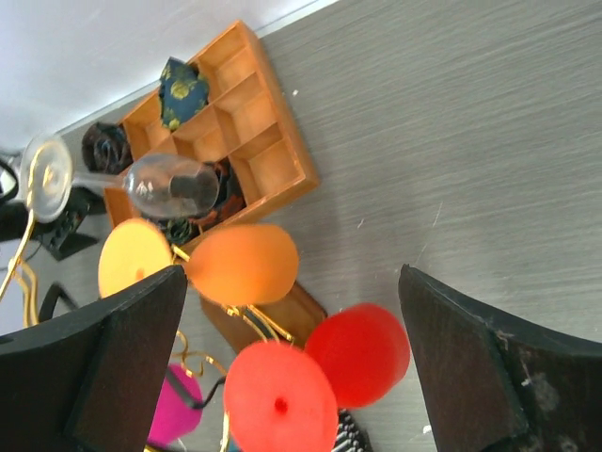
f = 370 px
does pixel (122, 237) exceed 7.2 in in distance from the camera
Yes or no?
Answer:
Yes.
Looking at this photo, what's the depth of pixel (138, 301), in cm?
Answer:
11 cm.
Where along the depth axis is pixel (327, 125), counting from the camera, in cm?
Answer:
50 cm.
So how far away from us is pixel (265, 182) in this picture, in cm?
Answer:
53 cm.
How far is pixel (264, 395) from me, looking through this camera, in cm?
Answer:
21 cm.
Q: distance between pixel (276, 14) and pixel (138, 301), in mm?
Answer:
551 mm.
